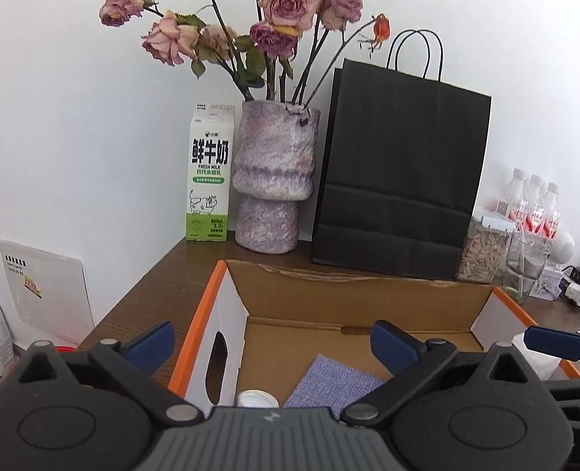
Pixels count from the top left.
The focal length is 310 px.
> How far off is the point at (160, 75) from whoever took this picture, in mm? Return JSON.
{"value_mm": 517}
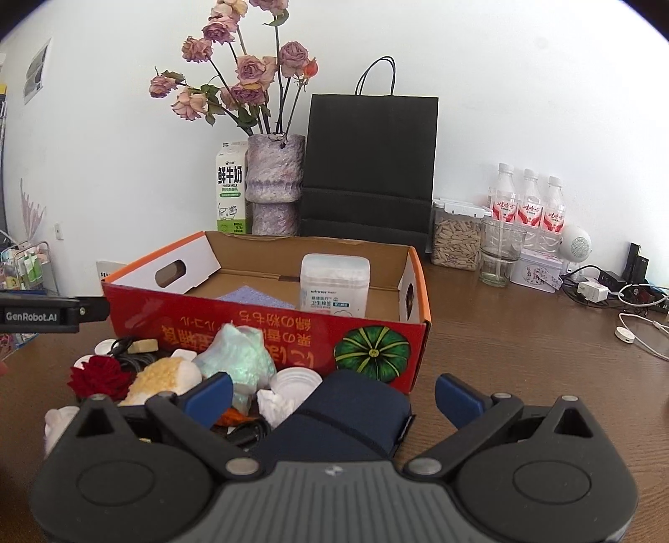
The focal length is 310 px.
> How far off is the point at (129, 113) from whoever took this picture, in mm? Return JSON.
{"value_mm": 725}
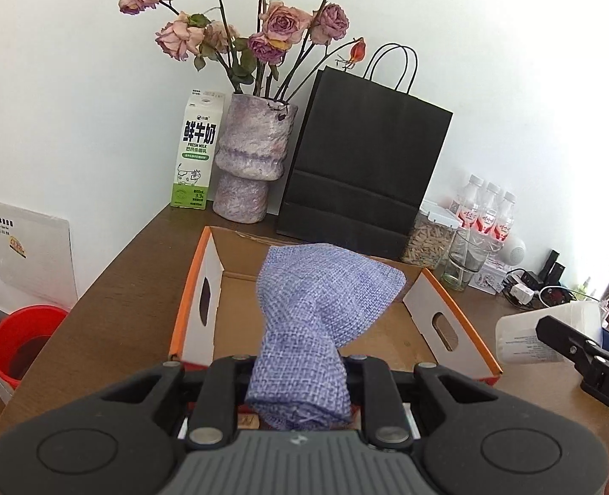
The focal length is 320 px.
> How far off is the point at (361, 86) from whoever took this picture, in mm? Return JSON.
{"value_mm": 511}
